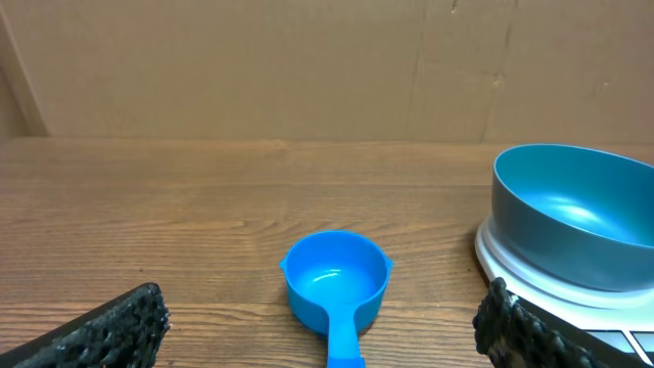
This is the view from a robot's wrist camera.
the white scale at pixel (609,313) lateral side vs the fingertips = right
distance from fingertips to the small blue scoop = 22.8 centimetres
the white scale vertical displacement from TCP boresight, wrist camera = down: 13.8 centimetres
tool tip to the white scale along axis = 12.3 centimetres
